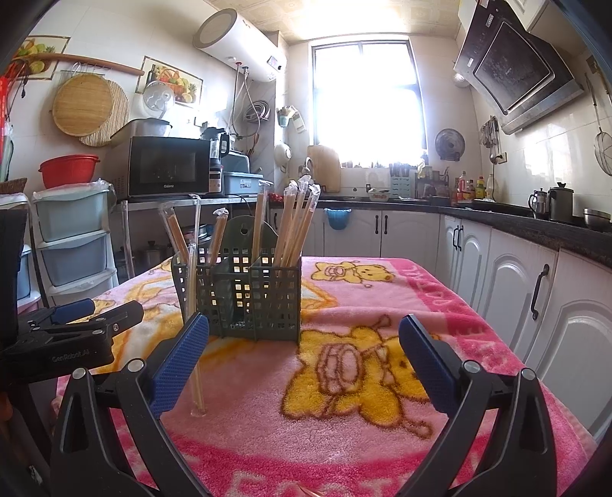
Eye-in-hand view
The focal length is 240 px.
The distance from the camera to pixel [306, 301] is 42.4 cm.
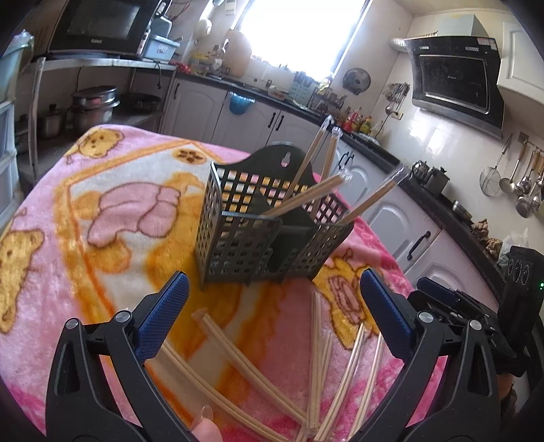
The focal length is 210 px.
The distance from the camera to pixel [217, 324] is 19.2 cm.
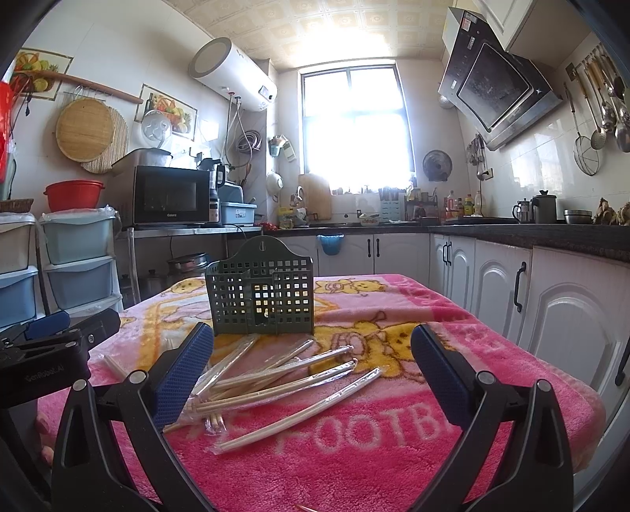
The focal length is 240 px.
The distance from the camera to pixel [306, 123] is 236.7 cm.
